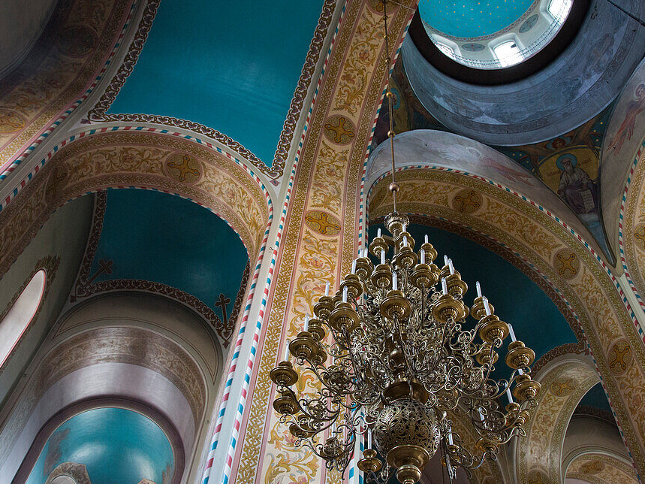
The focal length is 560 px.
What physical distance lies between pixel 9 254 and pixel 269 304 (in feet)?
7.82

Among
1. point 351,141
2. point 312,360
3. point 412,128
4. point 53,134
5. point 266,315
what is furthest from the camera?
point 412,128

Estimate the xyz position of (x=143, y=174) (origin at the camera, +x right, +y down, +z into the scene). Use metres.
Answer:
(-1.98, -0.74, 6.25)

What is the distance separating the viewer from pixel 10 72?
565 centimetres

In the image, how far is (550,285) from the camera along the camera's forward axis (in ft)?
24.7

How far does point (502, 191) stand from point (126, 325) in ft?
18.1

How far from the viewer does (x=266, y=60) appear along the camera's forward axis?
663cm

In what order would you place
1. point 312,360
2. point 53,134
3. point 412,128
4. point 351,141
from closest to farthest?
1. point 312,360
2. point 53,134
3. point 351,141
4. point 412,128

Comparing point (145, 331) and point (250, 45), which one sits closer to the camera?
point (250, 45)

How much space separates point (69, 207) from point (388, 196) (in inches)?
160

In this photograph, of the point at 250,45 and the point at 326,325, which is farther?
the point at 250,45

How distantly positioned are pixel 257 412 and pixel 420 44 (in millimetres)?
6786

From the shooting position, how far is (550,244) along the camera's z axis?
752 cm

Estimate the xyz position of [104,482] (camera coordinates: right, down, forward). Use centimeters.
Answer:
(-463, 511, 1214)

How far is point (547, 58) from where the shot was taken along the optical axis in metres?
8.84

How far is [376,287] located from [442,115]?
5190mm

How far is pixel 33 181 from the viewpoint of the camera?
5.02 metres

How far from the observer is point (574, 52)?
28.0ft

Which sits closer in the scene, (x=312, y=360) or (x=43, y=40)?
(x=312, y=360)

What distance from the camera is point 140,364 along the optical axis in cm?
864

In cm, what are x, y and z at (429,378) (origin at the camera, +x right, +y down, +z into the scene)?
(61, 77, 313)

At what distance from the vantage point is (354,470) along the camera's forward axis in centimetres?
363

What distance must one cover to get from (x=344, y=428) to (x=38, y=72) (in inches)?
187
